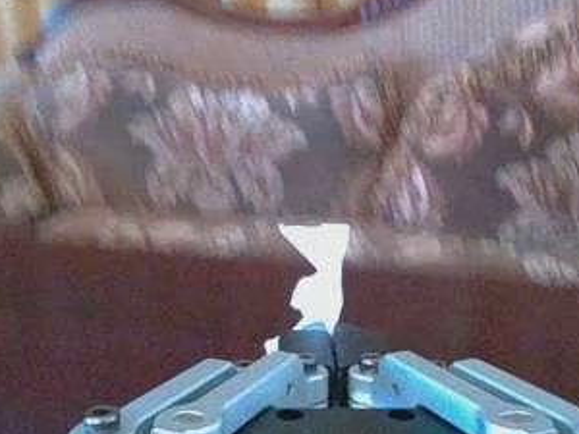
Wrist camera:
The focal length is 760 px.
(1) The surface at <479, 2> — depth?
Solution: 1405 mm
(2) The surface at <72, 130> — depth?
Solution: 1380 mm
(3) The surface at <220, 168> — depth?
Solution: 1362 mm
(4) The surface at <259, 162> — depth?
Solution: 1357 mm
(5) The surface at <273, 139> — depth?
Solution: 1360 mm
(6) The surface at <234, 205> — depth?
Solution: 1368 mm
